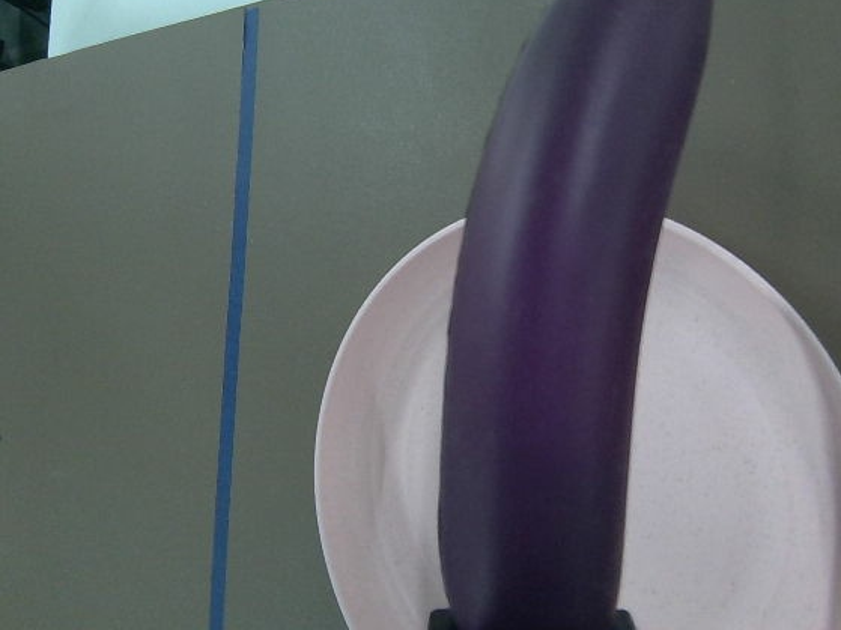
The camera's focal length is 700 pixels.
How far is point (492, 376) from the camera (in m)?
0.12
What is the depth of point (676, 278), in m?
0.23
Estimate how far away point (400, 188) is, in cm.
31.1
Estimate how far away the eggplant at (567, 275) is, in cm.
12.5
